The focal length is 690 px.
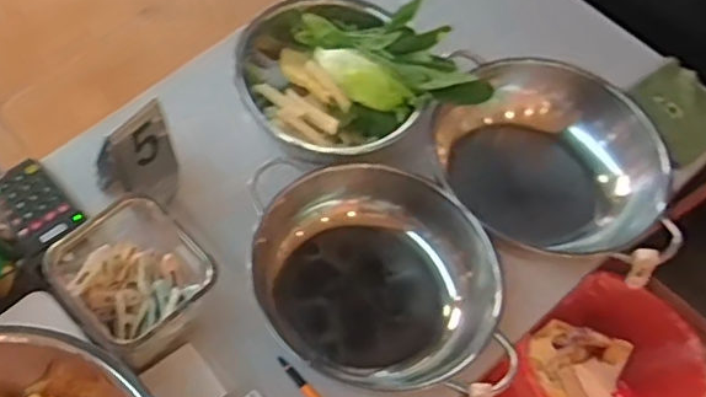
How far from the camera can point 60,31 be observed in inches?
87.15

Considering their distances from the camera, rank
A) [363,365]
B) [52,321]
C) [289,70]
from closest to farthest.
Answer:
[52,321] < [363,365] < [289,70]

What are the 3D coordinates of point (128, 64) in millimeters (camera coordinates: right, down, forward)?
(-674, -409, 2040)

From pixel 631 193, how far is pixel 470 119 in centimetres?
21.4

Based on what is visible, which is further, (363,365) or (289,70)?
(289,70)

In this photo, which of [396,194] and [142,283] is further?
[396,194]

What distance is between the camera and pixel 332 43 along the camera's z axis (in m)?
1.05

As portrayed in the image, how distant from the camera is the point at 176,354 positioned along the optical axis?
83.4 cm

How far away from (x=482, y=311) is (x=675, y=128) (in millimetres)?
510

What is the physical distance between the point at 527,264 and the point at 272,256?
32.9 cm

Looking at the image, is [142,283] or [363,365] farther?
[363,365]

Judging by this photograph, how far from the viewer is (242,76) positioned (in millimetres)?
972

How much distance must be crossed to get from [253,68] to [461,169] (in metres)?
0.33

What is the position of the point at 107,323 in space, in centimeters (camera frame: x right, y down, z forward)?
(-29.8, 15.2, 79.9)

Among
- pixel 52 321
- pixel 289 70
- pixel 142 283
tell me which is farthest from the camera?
pixel 289 70

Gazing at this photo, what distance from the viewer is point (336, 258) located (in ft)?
3.15

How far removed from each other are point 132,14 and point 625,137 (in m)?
1.66

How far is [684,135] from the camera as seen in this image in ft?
3.91

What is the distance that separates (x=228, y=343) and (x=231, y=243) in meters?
0.15

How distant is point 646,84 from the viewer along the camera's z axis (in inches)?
50.04

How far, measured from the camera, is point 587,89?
1.07 meters

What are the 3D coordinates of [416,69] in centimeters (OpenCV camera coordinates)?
(7.1, -16.8, 99.9)

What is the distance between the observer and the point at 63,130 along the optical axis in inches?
75.68
